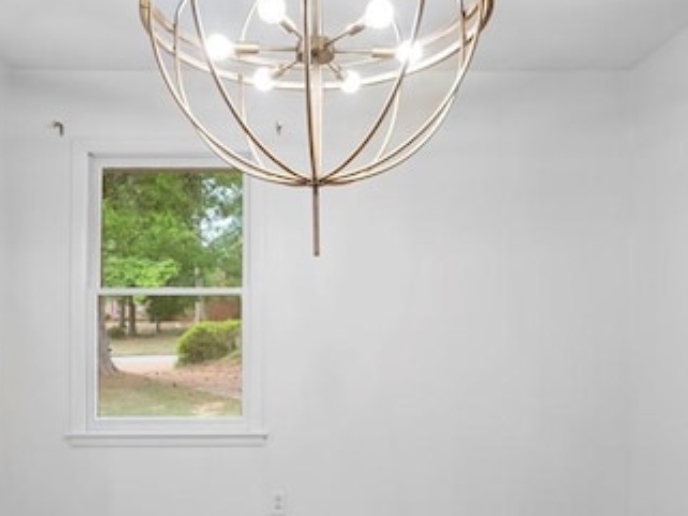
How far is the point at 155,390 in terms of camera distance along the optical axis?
3.89m

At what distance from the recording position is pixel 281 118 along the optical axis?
3891 mm

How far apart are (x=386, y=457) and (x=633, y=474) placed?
1250 millimetres

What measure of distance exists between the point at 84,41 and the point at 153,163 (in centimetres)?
69

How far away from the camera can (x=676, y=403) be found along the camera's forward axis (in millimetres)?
3425

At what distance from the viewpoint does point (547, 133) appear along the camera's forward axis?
395cm

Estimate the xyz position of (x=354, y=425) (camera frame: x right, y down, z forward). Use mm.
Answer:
(53, 858, 3806)

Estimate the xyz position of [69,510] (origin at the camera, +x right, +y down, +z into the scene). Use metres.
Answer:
(-1.39, 1.28, 3.71)

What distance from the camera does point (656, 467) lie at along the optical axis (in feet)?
11.7

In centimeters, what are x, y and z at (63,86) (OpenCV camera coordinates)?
(-143, -86, 389)

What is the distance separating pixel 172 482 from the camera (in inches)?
148

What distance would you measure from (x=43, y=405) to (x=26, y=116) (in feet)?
4.82

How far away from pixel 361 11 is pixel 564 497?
2555 mm

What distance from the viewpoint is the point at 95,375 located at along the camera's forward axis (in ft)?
12.6

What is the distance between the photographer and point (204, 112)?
3.90 meters

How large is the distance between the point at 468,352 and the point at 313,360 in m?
0.79

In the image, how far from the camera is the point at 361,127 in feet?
12.9

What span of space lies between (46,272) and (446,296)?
2039mm
